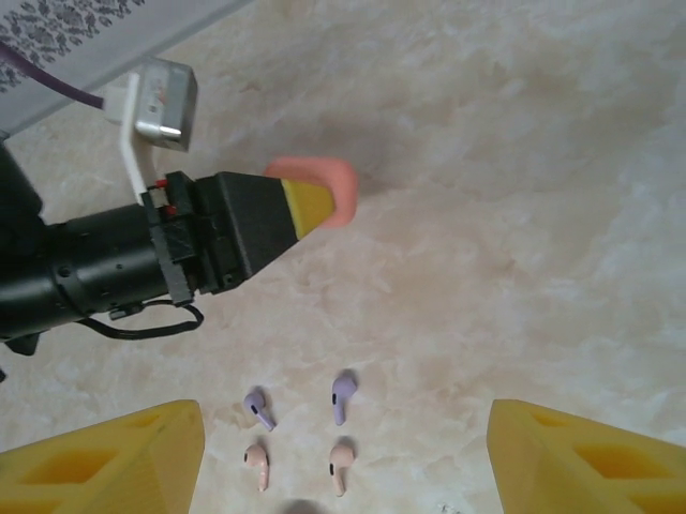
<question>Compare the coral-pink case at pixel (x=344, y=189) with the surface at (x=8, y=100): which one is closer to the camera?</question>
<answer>coral-pink case at pixel (x=344, y=189)</answer>
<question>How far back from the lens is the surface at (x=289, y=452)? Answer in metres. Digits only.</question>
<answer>0.311</answer>
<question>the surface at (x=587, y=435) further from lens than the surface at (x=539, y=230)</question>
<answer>No</answer>
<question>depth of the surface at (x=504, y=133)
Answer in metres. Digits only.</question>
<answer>0.293</answer>
